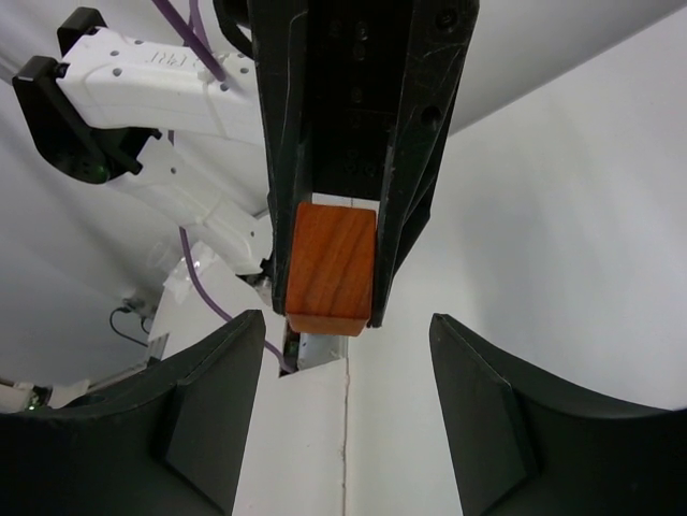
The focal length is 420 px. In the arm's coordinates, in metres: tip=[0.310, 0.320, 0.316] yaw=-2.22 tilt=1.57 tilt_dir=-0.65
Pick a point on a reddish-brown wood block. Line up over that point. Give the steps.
Reddish-brown wood block: at (333, 252)
Going straight down, the gripper lands at: (343, 324)
Offset right in the picture ~ 0.005 m (measured parallel to the ground, though from here the point appears left of the landing spot)
Offset up in the picture ~ 0.021 m
Picture right, in the arm's axes = (cos(yaw), sin(yaw)) = (cos(-2.22), sin(-2.22)) = (-0.605, -0.797)
Picture up, in the arm's axes = (-sin(yaw), cos(yaw)) = (0.797, -0.605)
Move = offset right * picture right + offset up * picture up = 0.005 * (-0.605, -0.797) + 0.021 * (0.797, -0.605) = (0.014, -0.017) m
Target = tip + move = (0.310, 0.320) + (0.014, -0.017) = (0.324, 0.303) m
Distance to move = sqrt(0.014**2 + (-0.017)**2) = 0.022 m
Lined up already (within 0.02 m)? 0.022 >= 0.02, so no
